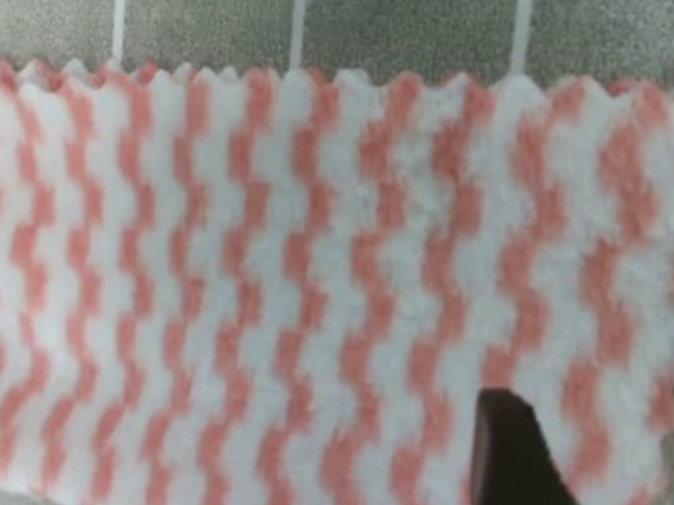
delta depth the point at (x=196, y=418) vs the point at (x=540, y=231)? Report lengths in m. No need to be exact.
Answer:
0.03 meters
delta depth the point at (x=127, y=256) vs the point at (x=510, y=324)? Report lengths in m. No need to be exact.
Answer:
0.03 meters
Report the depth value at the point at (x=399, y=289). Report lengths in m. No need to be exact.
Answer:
0.16 meters
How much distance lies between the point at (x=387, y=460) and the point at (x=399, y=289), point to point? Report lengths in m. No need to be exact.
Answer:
0.04 meters
